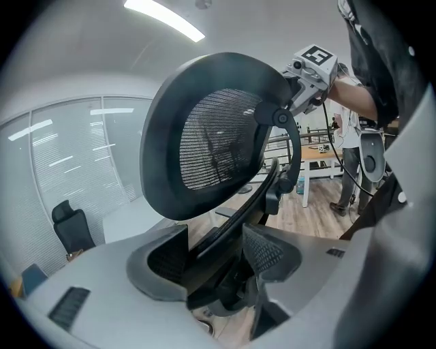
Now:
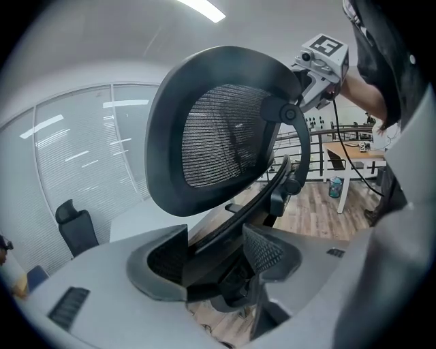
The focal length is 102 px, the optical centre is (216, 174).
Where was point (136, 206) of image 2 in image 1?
[123, 206]
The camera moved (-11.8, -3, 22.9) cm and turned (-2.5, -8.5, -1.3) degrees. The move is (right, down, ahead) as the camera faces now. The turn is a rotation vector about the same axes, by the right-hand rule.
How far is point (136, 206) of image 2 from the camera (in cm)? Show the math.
Match in image 1: (123, 206)
Lens distortion: too large to triangulate
Depth by eye ≈ 95.4 cm
